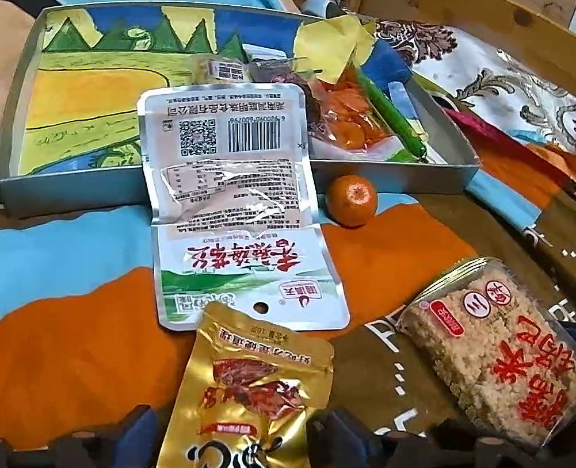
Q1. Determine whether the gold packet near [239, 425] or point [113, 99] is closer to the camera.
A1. The gold packet near [239, 425].

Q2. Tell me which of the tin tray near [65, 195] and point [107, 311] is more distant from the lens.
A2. The tin tray near [65, 195].

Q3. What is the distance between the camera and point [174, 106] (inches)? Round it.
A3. 9in.

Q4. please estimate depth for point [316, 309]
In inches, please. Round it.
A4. 8in.

